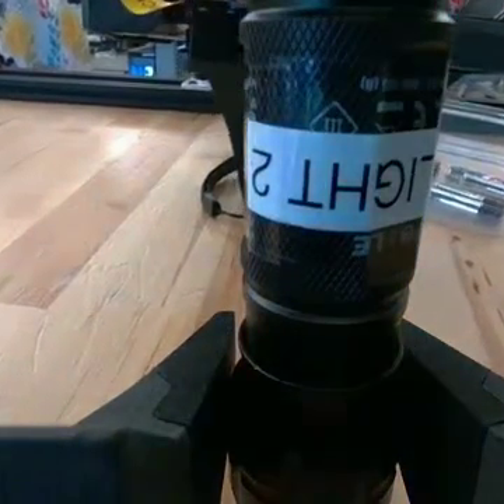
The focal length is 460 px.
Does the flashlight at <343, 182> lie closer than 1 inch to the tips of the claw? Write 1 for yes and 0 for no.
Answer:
0
